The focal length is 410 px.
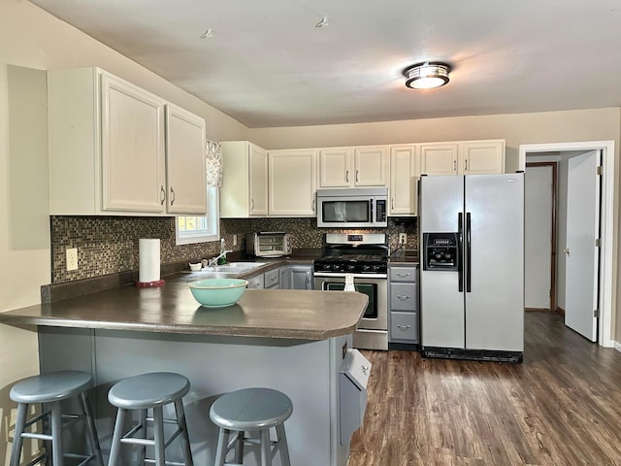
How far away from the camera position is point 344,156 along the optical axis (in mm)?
4461

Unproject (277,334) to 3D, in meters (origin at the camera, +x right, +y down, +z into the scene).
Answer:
(-0.13, 0.41, 1.62)

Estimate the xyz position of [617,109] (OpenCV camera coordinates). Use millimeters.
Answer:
(3091, -1245, 4086)

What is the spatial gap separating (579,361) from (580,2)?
3129 millimetres

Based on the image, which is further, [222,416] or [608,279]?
[608,279]

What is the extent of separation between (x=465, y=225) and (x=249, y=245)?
242cm

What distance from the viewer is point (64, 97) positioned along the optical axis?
2045 mm

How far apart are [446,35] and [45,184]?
2.37 meters

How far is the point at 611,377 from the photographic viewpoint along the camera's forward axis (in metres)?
3.40

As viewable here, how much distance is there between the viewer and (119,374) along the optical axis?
2.04 m

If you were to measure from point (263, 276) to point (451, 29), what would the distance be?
2444 mm

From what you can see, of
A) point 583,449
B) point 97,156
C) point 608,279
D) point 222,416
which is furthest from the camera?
point 608,279

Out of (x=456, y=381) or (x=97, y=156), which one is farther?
(x=456, y=381)

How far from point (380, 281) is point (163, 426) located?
104 inches

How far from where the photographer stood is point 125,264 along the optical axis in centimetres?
275

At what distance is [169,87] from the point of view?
3232 millimetres

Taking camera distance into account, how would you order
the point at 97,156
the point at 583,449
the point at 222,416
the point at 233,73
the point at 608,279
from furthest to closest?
1. the point at 608,279
2. the point at 233,73
3. the point at 583,449
4. the point at 97,156
5. the point at 222,416

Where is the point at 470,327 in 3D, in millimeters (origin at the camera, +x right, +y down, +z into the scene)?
(1496, 887, 3805)

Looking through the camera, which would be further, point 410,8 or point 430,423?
point 430,423

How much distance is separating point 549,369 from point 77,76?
4115 millimetres

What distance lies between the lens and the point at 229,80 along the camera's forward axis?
125 inches

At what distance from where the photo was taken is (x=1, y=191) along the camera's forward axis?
1.90 m

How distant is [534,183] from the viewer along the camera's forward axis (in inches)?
225
